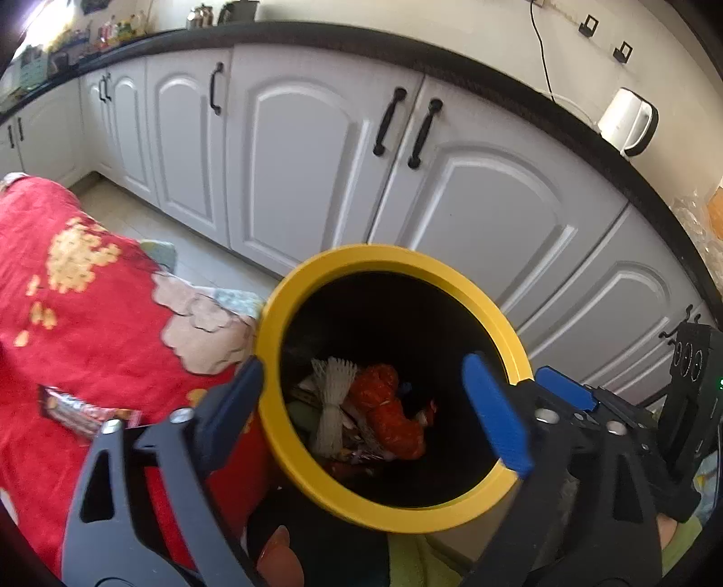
Tell me whether the surface at (390, 458) is closer to the camera than the surface at (232, 79). Reply YES or NO.
YES.
What distance separates the surface at (435, 496) from the camera?
Roughly 187 mm.
Check which of the surface at (274, 205) and the surface at (338, 360) is farther from the camera.
The surface at (274, 205).
Find the distance between the surface at (338, 360) and the surface at (274, 205).
Roughly 408 mm.
depth from camera for the surface at (291, 64)
Roughly 364 mm.
Is the surface at (556, 211) more distant from the camera than 800 mm? Reply YES or NO.
NO.
What is the Euclidean distance between the surface at (556, 211) and the surface at (435, 496)?
Roughly 439 mm.
